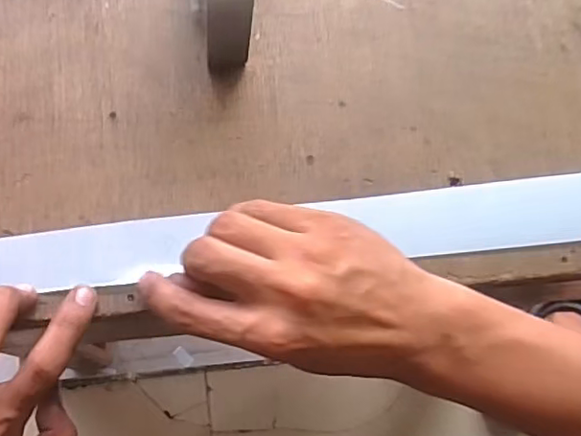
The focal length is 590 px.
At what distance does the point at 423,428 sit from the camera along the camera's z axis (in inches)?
30.15

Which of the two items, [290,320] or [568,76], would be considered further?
[568,76]

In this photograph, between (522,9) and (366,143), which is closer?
(366,143)

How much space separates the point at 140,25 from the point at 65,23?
0.156 feet

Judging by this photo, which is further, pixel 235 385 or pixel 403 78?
pixel 235 385

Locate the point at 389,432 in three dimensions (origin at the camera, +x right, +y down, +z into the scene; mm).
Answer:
(126, 278, 764)

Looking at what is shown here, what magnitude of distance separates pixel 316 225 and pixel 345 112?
0.363 ft

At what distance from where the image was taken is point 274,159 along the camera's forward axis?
0.356 m

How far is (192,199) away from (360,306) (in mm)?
122

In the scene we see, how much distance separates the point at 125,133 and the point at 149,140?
0.015 metres

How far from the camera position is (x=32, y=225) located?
32.6 cm

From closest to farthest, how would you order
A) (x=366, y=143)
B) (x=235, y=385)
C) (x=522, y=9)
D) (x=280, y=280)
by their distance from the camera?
(x=280, y=280) < (x=366, y=143) < (x=522, y=9) < (x=235, y=385)

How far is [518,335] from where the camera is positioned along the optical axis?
0.949 feet

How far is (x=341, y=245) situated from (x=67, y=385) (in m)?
0.612

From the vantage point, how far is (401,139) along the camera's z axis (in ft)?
1.220

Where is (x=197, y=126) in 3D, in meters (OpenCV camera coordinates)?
(-0.058, -0.055, 0.357)

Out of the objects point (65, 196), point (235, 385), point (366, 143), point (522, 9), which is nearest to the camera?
point (65, 196)

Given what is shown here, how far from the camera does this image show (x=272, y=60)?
1.232ft

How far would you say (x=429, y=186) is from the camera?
1.199 feet

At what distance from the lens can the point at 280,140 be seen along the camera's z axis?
36.1 centimetres

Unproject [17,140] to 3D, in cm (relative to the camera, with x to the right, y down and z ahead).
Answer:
(-16.4, -4.7, 34.0)

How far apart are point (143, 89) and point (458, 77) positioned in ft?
0.654

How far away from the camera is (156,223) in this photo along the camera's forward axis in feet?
1.091
